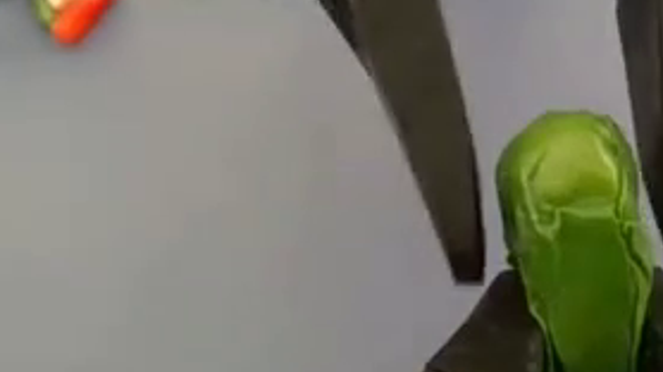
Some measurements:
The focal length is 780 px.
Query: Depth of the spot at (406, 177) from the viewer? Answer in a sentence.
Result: In camera coordinates, the spot at (406, 177) has a depth of 0.370 meters.
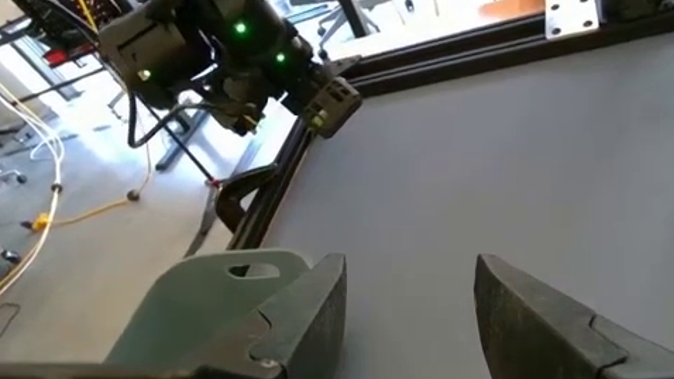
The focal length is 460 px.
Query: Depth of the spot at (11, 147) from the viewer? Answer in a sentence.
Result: In camera coordinates, the spot at (11, 147) has a depth of 3.948 meters.
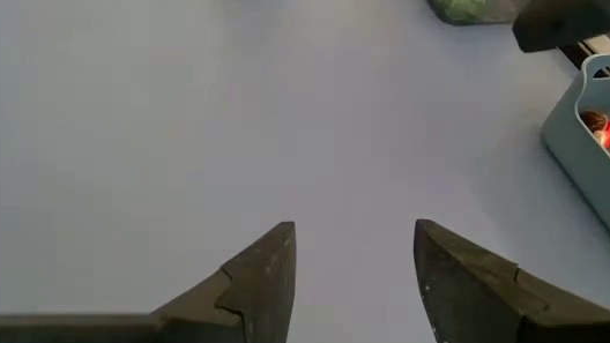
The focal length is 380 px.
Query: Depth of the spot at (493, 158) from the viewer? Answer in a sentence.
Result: In camera coordinates, the spot at (493, 158) has a depth of 0.347 meters.
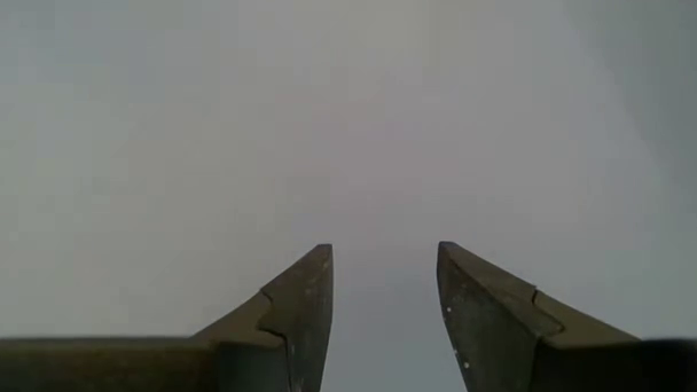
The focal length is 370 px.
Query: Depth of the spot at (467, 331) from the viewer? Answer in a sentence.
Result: In camera coordinates, the spot at (467, 331) has a depth of 0.086 meters.
